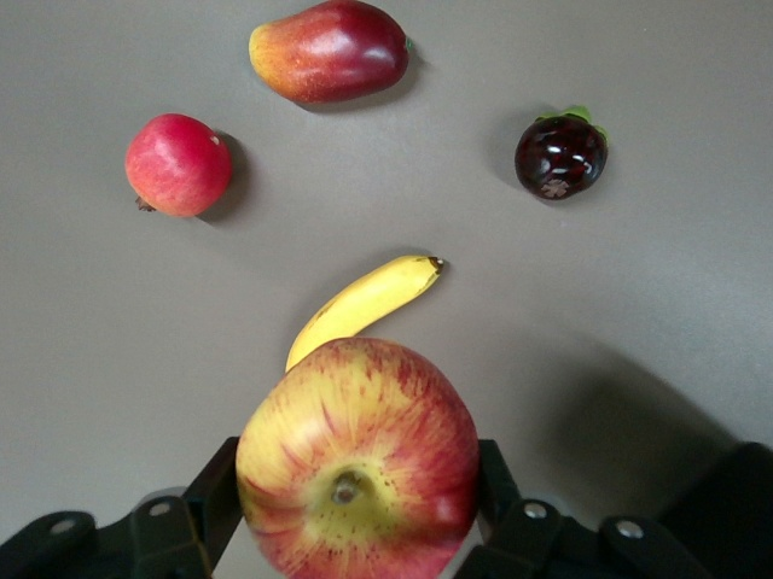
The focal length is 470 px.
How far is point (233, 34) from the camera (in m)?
0.389
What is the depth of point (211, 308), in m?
0.442
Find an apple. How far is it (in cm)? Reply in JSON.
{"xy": [359, 465], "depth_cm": 12.3}
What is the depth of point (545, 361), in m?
0.394
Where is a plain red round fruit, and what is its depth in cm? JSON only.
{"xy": [179, 163], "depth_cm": 34.9}
